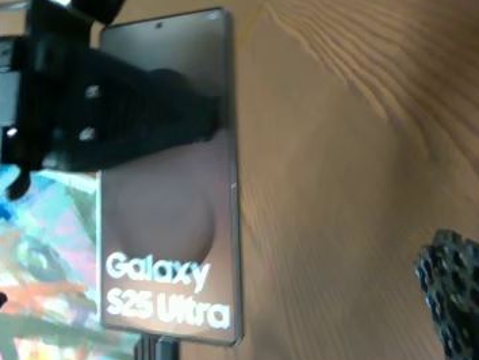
Hey, is the hand aimed at the phone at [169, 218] to within about 3 centimetres? No.
The phone — how far ahead of the fingertips along the approach axis? (Unit: cm) Reply in plain English. Around 10.6 centimetres to go.
